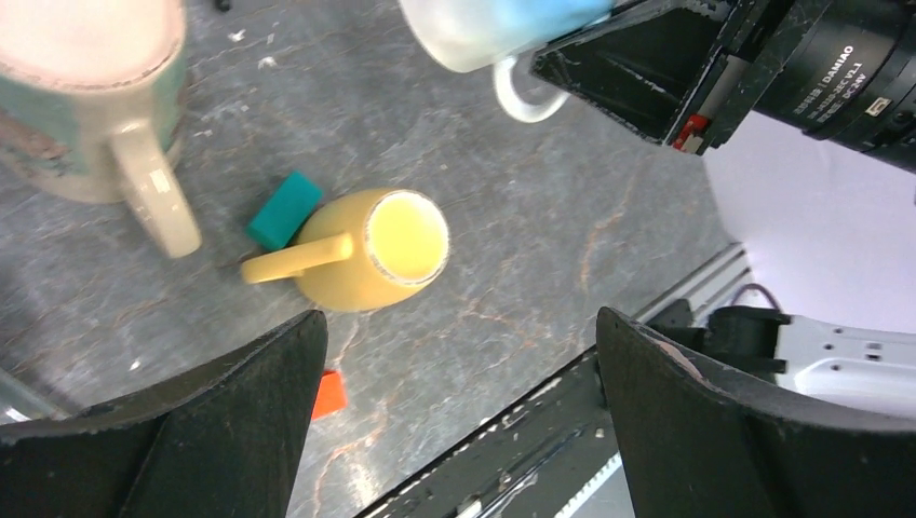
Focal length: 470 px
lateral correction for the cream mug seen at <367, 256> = left
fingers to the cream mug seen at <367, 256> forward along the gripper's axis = 8.4 cm
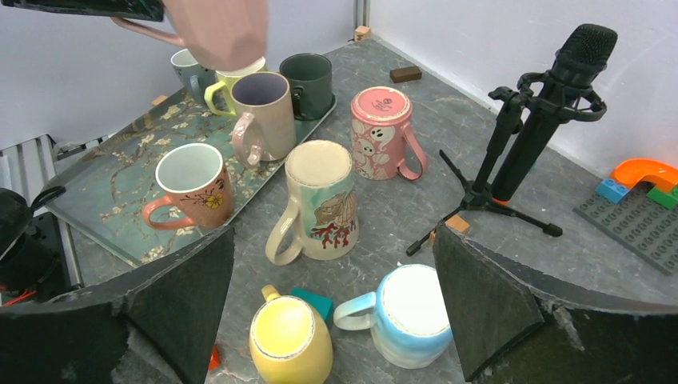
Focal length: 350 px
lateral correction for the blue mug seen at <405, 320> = right
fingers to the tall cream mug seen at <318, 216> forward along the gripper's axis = 14.4 cm
